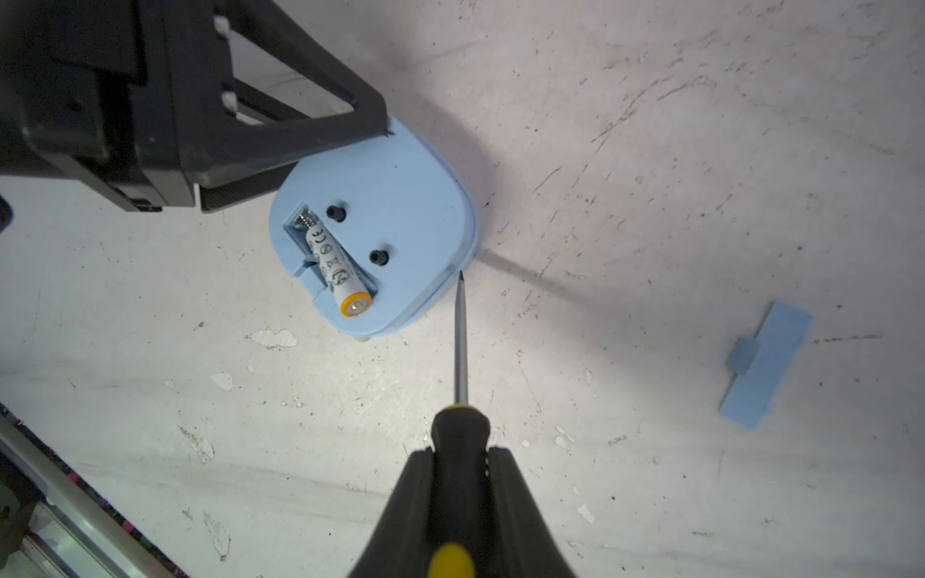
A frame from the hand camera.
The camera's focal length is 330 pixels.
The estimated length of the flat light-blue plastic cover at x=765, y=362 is 57 mm.
